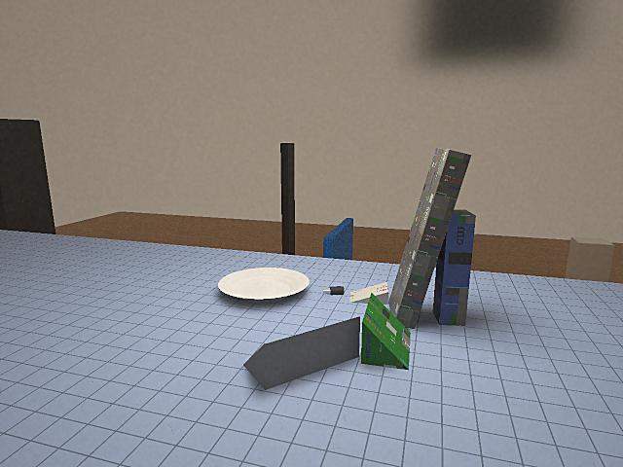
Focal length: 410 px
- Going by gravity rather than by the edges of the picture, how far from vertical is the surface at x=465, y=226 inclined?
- 0 deg.
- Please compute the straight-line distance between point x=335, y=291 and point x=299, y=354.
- 250mm.
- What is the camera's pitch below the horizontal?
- 13 deg.
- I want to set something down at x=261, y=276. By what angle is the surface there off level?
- 24 deg.
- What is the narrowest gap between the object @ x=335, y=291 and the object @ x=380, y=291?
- 11mm.
